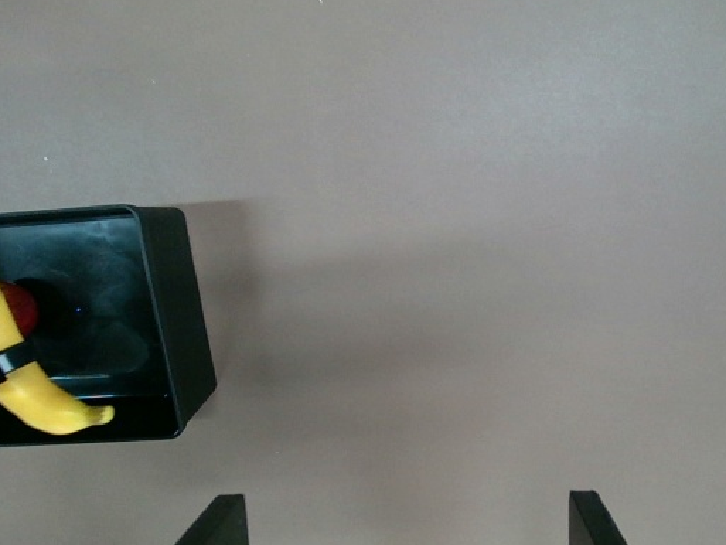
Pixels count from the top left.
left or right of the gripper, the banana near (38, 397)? left
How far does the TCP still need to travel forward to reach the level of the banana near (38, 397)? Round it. 11 in
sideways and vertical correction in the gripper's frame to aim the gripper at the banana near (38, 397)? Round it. left by 13 in, down by 2 in
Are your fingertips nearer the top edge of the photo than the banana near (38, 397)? no
